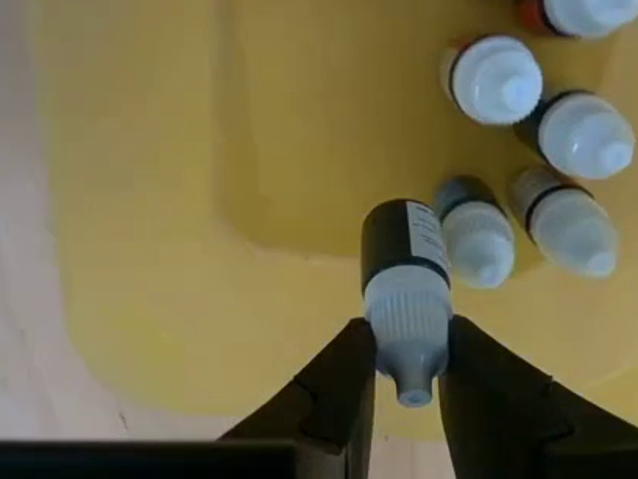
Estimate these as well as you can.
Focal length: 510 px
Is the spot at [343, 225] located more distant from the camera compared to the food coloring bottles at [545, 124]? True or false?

True.

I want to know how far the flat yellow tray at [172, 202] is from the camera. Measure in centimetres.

Roughly 17.5 centimetres.

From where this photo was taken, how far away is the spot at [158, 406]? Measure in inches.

Roughly 8.2 inches.

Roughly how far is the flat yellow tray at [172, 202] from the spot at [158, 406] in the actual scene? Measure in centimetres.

Roughly 8.7 centimetres.

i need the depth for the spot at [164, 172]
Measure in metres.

Roughly 0.172 metres.

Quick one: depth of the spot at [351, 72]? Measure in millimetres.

Roughly 153 millimetres.

